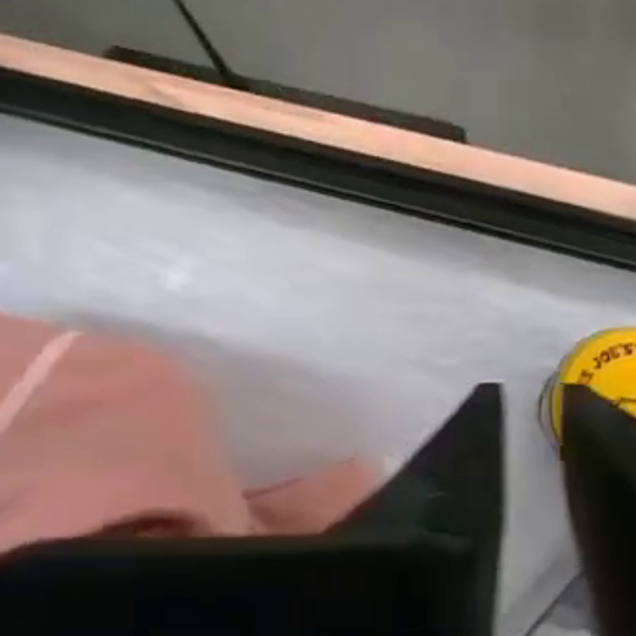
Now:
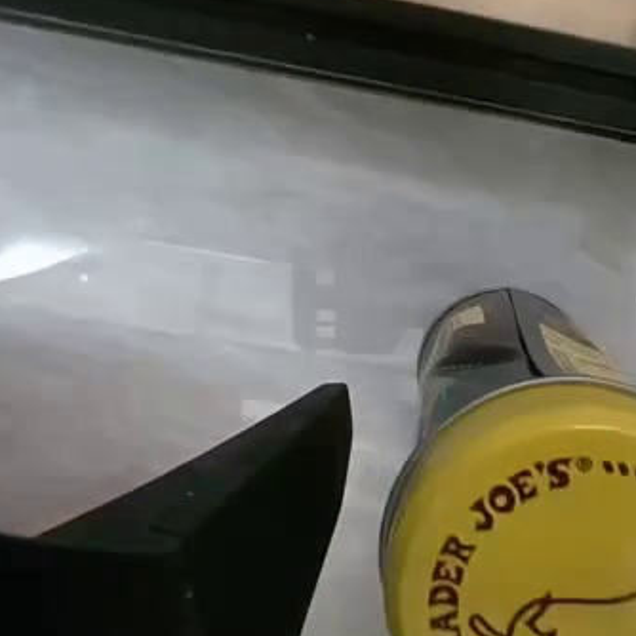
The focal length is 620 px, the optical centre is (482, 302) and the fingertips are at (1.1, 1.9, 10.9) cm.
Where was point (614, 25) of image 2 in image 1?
out of view
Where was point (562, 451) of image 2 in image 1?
[630, 340]
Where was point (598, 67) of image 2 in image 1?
out of view
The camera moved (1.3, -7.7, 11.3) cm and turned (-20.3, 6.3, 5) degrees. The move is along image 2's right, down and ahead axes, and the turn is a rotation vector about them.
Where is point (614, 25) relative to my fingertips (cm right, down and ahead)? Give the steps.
Same point in image 1: out of view, so can't triangulate
Depth by eye ≈ 16.0 cm
Right of the camera = (x − centre x) × depth ÷ focal length = (614 − 482) × 16.0 ÷ 620 = 3.4 cm
Down from the camera = (y − centre y) × depth ÷ focal length = (25 − 302) × 16.0 ÷ 620 = -7.1 cm
Offset = (right, down, depth) − fingertips = (3.4, -7.1, 16.0) − (1.1, 1.9, 10.9) = (2.3, -9.0, 5.1) cm
Between the fingers? no
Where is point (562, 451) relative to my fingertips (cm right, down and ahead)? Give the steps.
Same point in image 1: (630, 340)
Lens distortion: small
With the camera's turn undone = (630, 340) rotated by (20.3, -6.3, -5) degrees = (557, 106)
Disparity in y = 106 − 451 = -345 px
Pixels from centre = 106 − 302 = -196 px
Depth = (focal length × move down − pixels from centre × move ahead) ÷ disparity = (620 × (-7.7) − (-196) × 11.3) ÷ (-345) = (-4774 − (-2214.8)) ÷ (-345) = -2559.2 ÷ (-345) = 7.4 cm
Right of the camera = (x − centre x) × depth ÷ focal length = (562 − 482) × 7.4 ÷ 620 = 1.0 cm
Down from the camera = (y − centre y) × depth ÷ focal length = (451 − 302) × 7.4 ÷ 620 = 1.8 cm
Offset = (right, down, depth) − fingertips = (1.0, 1.8, 7.4) − (1.1, 1.9, 10.9) = (-0.1, -0.1, -3.5) cm
Between the fingers? maybe
